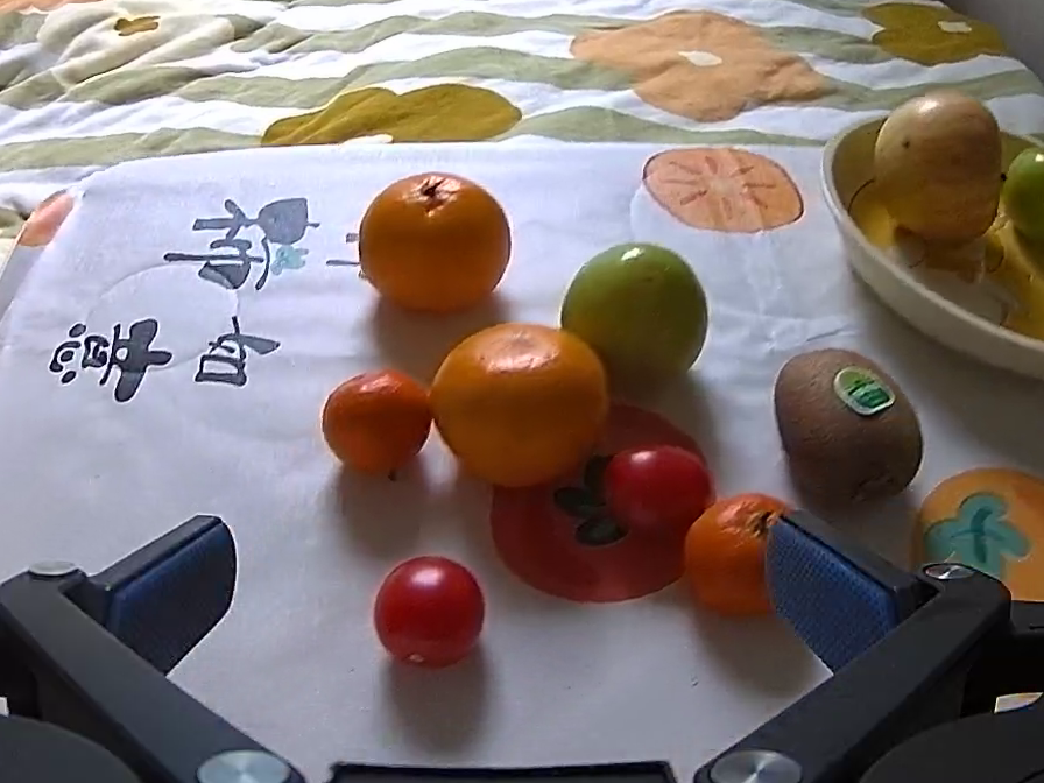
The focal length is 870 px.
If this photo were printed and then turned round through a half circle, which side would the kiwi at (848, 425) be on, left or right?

Left.

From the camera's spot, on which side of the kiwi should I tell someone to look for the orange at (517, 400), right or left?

Left.

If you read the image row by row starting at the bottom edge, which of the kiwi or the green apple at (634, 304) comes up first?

The kiwi.

